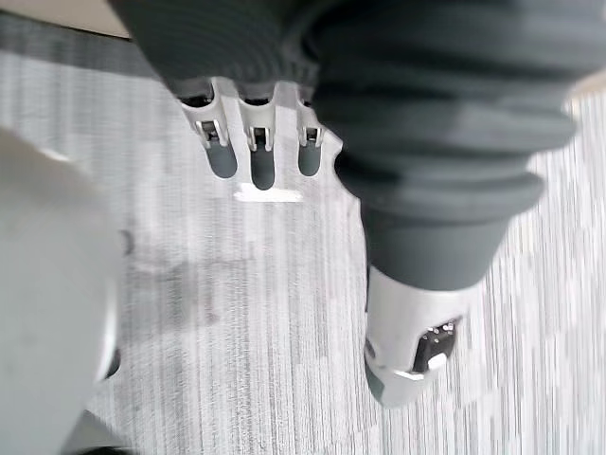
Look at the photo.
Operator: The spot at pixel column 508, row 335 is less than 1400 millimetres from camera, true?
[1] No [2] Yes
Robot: 2
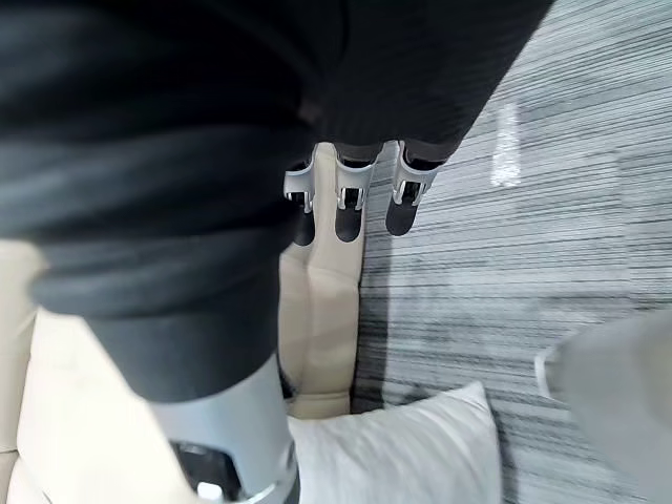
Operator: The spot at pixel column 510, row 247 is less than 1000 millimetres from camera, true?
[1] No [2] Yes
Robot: 2
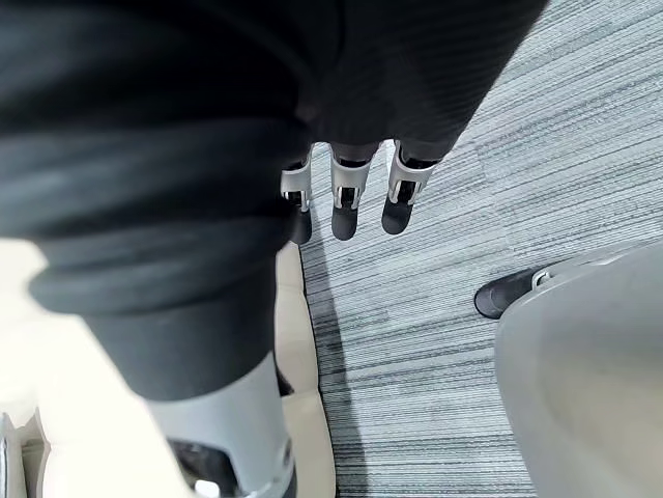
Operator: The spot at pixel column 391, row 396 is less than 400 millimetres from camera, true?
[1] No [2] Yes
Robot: 1
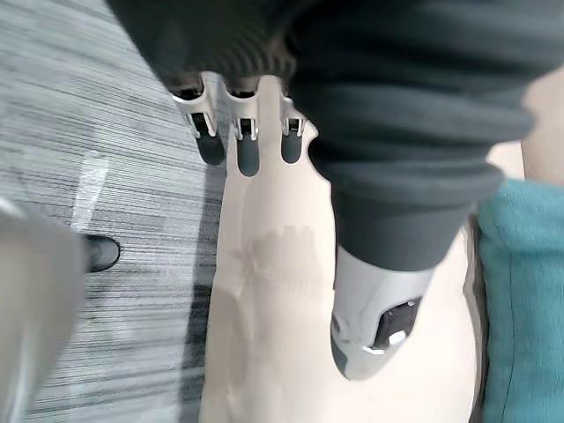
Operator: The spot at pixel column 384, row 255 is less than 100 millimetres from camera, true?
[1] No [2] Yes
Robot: 2
